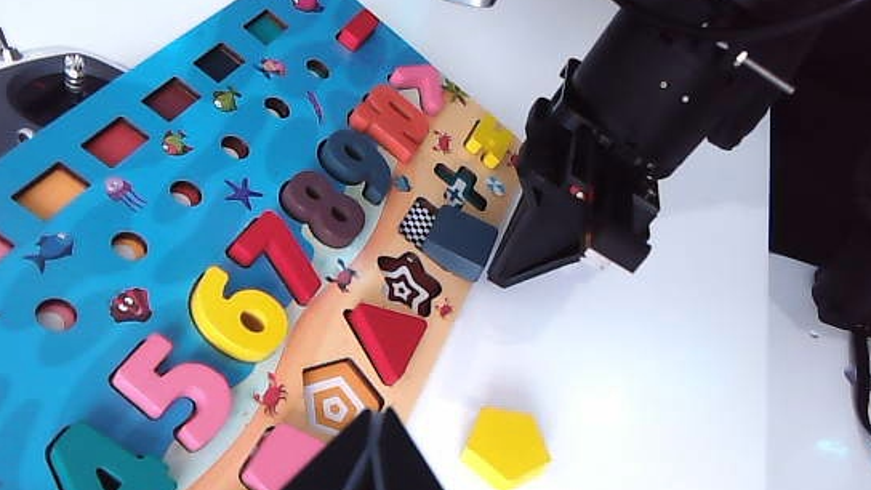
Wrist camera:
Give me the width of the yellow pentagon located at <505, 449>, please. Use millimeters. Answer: approx. 34 mm
